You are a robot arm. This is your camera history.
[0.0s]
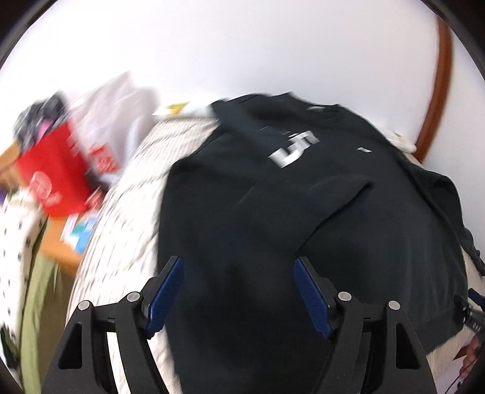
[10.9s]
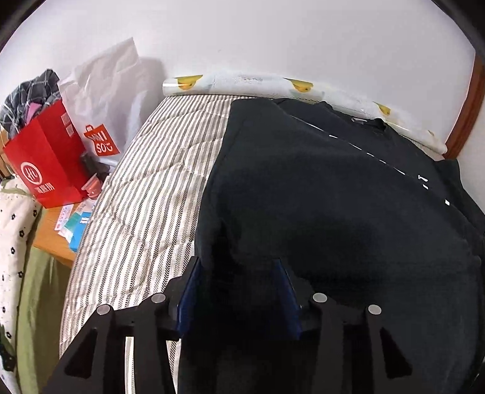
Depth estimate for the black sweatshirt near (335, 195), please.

18.5 centimeters.

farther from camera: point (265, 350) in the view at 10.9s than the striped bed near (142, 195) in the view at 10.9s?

No.

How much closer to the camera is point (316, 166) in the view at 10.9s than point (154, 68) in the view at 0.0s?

16.7 centimeters.

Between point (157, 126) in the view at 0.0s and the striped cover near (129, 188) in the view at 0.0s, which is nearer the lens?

The striped cover near (129, 188) in the view at 0.0s.

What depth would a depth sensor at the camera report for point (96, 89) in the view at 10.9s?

26.7 centimeters.

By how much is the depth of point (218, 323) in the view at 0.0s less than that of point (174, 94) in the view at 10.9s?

22.6 centimeters.

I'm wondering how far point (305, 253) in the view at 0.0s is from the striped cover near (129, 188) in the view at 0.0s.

27.8 centimeters.

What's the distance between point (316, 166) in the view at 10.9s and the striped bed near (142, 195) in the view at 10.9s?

20.1 centimeters.

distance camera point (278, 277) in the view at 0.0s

17.8 centimeters.

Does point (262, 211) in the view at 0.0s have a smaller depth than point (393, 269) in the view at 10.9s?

No.

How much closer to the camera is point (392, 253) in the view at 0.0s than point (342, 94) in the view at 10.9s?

18.2 centimeters.

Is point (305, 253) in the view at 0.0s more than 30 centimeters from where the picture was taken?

No.

